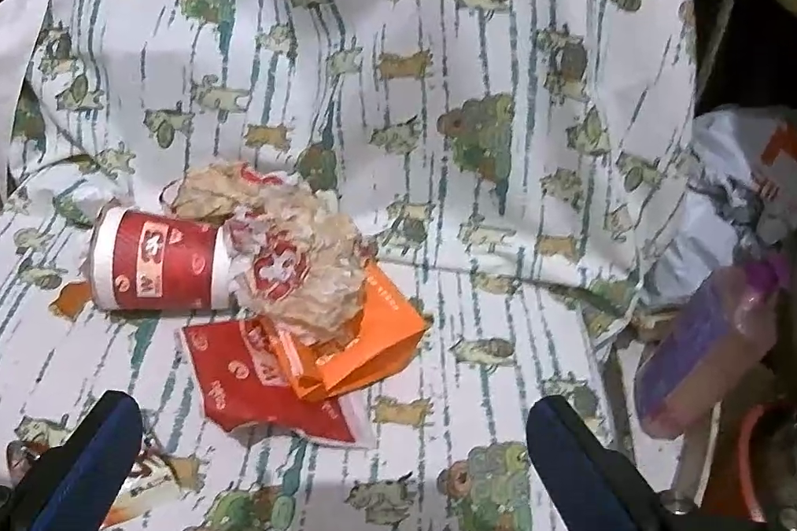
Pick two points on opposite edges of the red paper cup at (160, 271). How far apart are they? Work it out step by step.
Real span ~ 7.2 cm
Edge pixels: (159, 312), (163, 214)
Apparent span = sqrt((163 - 159)**2 + (312 - 214)**2) = 98 px
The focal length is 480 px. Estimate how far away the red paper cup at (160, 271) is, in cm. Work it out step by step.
Distance from the camera = focal length * real span / apparent span = 480 * 7.2 / 98 = 35.3 cm
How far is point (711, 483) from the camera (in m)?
0.342
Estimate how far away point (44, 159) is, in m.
0.425
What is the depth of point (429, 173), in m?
0.412
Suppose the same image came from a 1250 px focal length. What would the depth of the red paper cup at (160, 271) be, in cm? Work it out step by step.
Distance from the camera = focal length * real span / apparent span = 1250 * 7.2 / 98 = 91.8 cm
